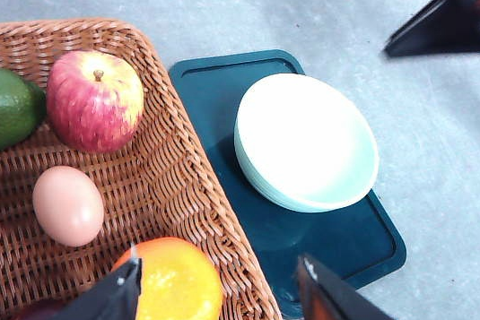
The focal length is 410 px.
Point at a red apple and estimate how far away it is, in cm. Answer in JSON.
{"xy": [95, 90], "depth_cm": 28.6}
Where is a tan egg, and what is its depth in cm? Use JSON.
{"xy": [66, 200], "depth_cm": 27.5}
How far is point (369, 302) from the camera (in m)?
0.097
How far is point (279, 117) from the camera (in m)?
0.411
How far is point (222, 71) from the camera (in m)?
0.443
